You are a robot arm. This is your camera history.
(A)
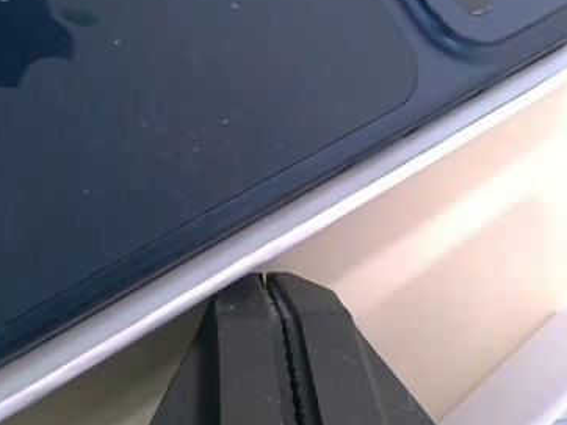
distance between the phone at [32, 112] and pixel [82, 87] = 0.3 inches
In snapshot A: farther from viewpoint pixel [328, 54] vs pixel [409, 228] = pixel [409, 228]
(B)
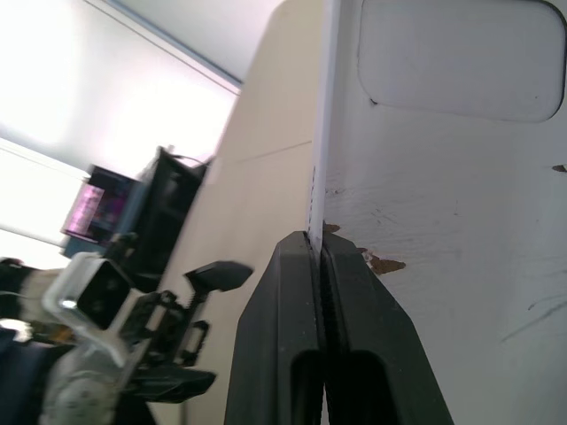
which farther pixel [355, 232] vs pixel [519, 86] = pixel [519, 86]
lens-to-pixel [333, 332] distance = 2.5 inches
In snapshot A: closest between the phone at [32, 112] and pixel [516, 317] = the phone at [32, 112]
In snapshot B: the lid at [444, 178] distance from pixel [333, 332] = 2.9 inches
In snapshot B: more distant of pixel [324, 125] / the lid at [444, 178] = the lid at [444, 178]
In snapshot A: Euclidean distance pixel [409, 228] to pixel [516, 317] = 1.1 inches
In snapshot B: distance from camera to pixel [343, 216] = 4.0 inches
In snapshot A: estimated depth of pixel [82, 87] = 3.3 inches
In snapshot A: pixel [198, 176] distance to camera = 3.4 inches
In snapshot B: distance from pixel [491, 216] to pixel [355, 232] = 1.9 inches
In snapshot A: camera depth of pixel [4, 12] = 3.3 inches
